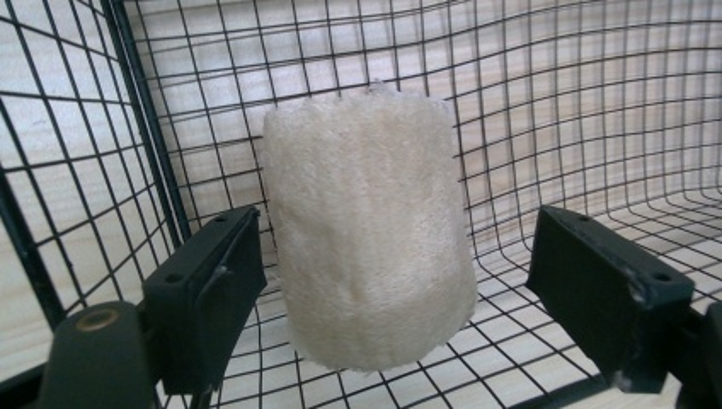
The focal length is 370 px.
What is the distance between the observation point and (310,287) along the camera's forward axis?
0.106 m

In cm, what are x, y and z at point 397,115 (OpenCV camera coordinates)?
(1.0, -2.4, 9.9)

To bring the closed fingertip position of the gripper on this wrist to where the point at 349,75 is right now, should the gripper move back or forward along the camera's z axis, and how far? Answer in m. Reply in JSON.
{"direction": "forward", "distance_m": 0.036}

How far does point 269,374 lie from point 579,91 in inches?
7.83

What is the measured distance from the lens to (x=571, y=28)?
17.0 centimetres

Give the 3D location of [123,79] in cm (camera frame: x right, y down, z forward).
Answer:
(-8.5, -4.5, 13.1)

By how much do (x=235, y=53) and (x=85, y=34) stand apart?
4.8 centimetres

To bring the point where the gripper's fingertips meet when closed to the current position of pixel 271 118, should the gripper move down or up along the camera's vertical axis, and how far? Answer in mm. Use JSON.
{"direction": "up", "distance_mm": 32}

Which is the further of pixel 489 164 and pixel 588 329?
pixel 489 164

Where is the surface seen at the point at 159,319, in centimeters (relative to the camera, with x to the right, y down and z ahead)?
(-3.4, 1.9, 6.2)

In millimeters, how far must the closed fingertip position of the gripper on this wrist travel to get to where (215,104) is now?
83

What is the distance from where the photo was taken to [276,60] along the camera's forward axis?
141 millimetres

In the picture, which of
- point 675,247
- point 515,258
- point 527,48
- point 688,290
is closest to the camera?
point 688,290

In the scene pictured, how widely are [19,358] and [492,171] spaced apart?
0.210 meters

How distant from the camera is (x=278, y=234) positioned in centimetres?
9.9

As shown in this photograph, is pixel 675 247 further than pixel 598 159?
Yes

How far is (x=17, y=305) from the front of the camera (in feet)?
0.449

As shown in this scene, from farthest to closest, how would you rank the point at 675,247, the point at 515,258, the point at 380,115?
the point at 675,247 > the point at 515,258 > the point at 380,115

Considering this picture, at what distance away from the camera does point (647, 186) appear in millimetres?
201

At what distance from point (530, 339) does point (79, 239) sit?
0.718ft

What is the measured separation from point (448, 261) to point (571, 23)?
138 millimetres

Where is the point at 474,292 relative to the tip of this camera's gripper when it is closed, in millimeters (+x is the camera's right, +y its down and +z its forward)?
(27, 21, 5)

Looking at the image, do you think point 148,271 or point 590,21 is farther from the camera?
point 590,21

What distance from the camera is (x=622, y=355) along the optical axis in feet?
0.217

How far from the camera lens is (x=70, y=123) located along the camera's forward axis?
12.9 centimetres

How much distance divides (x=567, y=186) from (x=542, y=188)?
0.015 m

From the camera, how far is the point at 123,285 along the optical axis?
14.4cm
